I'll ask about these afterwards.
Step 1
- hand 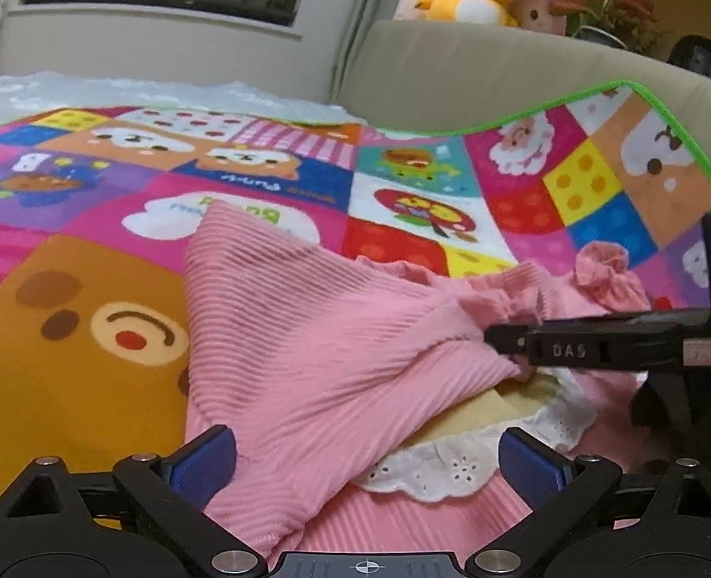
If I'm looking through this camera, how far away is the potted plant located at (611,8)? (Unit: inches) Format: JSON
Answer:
{"result_in": 24.8}
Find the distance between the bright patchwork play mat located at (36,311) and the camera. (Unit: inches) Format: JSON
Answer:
{"result_in": 7.2}
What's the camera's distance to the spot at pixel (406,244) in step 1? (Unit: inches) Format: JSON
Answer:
{"result_in": 16.1}
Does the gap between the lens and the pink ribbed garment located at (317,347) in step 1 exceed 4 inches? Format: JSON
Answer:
{"result": true}
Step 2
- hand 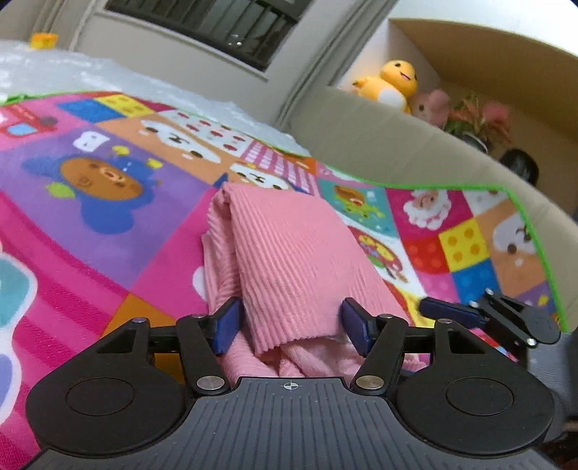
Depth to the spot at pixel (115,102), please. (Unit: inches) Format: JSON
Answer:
{"result_in": 14.1}
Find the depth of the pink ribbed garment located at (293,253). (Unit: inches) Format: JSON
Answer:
{"result_in": 5.9}
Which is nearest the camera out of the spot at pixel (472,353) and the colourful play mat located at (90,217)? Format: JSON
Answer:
{"result": "spot at pixel (472,353)"}
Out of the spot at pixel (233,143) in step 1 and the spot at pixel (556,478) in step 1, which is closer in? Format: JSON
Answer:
{"result": "spot at pixel (556,478) in step 1"}
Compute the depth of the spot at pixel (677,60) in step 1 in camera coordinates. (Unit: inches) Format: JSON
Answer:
{"result_in": 29.6}
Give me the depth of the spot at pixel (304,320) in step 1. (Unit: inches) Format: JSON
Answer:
{"result_in": 8.4}
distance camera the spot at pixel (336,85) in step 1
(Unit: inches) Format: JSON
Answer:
{"result_in": 75.2}
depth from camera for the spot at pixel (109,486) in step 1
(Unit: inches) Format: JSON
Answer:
{"result_in": 3.1}
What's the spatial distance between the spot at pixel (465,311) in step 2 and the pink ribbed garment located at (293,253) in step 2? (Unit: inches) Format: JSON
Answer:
{"result_in": 5.6}
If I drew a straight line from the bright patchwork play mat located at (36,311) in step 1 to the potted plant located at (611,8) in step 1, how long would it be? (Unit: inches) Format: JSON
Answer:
{"result_in": 38.1}
